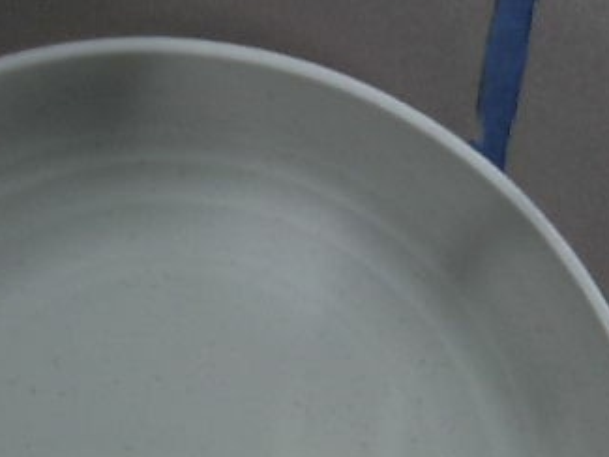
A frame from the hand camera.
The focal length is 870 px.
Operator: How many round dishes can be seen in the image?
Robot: One
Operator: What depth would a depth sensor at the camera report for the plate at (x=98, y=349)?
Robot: approx. 18.8 cm
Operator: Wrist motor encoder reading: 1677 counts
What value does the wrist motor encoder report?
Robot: 1677 counts
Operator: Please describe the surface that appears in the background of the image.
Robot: A plain, dull grey-brown surface
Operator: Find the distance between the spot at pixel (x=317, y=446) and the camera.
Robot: approx. 18.7 cm
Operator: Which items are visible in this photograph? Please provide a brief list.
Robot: A round dish and a blue strip
